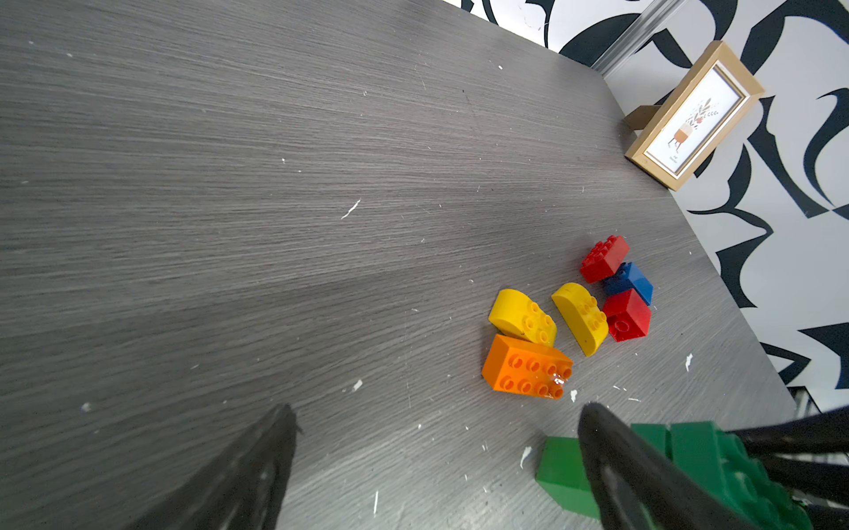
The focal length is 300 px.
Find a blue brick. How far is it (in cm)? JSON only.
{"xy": [629, 278], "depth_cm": 32.4}
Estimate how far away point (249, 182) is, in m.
0.195
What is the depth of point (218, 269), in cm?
16.7
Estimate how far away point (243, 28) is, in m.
0.243
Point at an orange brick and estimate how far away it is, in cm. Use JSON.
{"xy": [526, 369], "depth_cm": 21.2}
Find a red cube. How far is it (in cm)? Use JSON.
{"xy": [626, 310], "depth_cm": 29.7}
